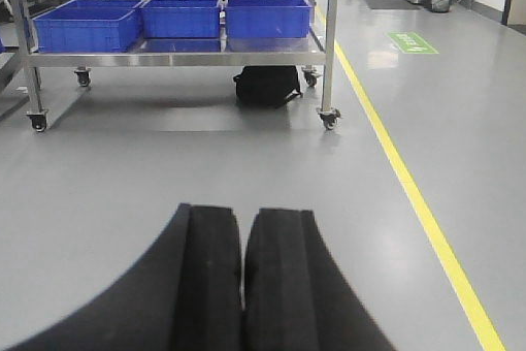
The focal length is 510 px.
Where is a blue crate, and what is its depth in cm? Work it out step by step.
Position in the image: (83, 26)
Opposite edges: (36, 25), (140, 25)
Size in the image = 140 - 36 = 104 px
True size: about 50.9 cm
Depth = focal length * true size / size in the image = 510 * 50.9 / 104 = 249.6 cm
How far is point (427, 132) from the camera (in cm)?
244.7
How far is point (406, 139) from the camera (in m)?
2.371
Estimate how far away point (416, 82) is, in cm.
313.5
